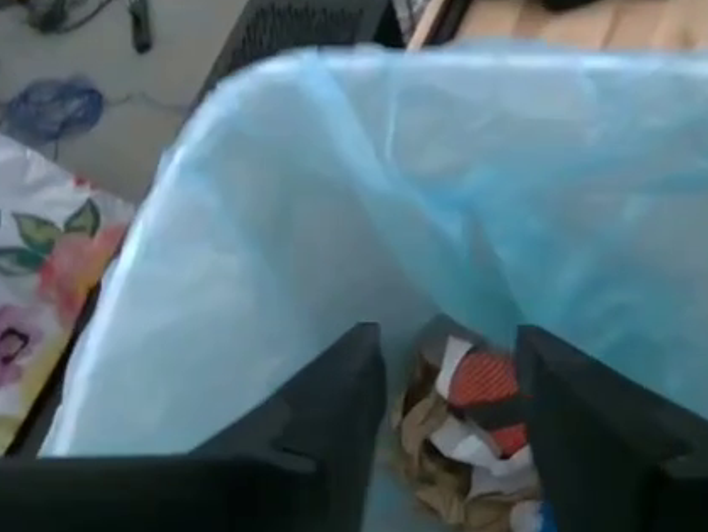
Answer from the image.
What is the two-direction offset between the gripper axis and the bag @ (x=673, y=202)? -> You'd go 7.8 centimeters right and 1.1 centimeters up.
How far to go forward till I'm level with the bag @ (x=673, y=202)? -> About 7.9 centimeters along the axis.
